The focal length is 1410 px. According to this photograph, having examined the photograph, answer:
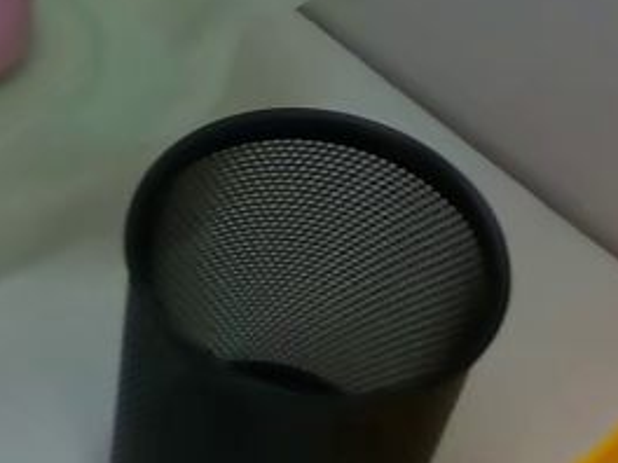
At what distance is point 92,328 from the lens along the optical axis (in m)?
0.402

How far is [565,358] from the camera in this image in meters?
0.422

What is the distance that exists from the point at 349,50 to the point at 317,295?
0.533ft

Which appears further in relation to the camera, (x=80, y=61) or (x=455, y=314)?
(x=80, y=61)

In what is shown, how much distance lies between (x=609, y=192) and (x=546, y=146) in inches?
1.00

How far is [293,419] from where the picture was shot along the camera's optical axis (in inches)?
10.91

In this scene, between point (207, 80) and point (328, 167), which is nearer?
point (328, 167)

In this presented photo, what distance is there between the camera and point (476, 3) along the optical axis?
0.452 metres

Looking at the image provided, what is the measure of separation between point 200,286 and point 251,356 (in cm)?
4.0

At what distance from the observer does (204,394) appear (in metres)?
0.279

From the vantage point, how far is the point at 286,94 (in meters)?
0.480

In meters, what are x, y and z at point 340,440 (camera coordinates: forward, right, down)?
(0.285, 0.006, 0.043)

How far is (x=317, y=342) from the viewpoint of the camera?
1.225ft

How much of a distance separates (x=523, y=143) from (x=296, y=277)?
0.445 feet

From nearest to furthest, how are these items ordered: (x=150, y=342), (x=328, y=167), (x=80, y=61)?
(x=150, y=342) < (x=328, y=167) < (x=80, y=61)

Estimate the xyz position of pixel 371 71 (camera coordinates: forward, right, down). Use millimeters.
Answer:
(493, 21, -55)

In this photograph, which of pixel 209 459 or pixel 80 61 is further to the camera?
pixel 80 61

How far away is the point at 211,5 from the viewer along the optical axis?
45.7 cm

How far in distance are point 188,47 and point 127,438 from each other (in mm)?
160

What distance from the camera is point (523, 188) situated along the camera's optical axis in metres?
0.473

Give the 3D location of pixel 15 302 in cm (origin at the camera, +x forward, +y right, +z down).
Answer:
(40.4, -8.4, 2.0)

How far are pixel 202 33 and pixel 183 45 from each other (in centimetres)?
2.0

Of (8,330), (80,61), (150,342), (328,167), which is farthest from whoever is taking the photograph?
(80,61)
